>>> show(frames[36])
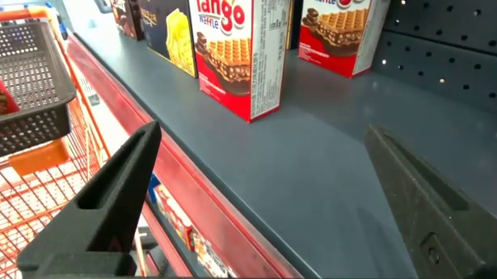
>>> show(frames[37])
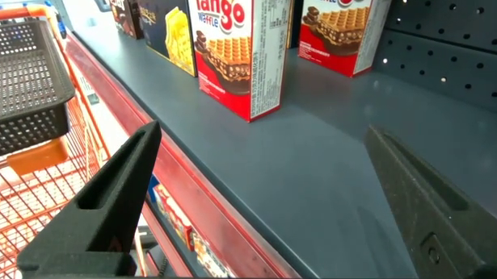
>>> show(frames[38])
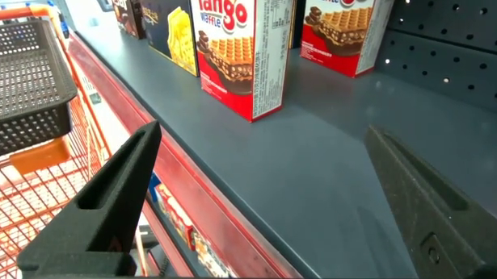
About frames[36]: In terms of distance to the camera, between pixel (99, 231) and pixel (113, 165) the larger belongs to pixel (113, 165).
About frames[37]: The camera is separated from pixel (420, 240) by 3.4 inches.
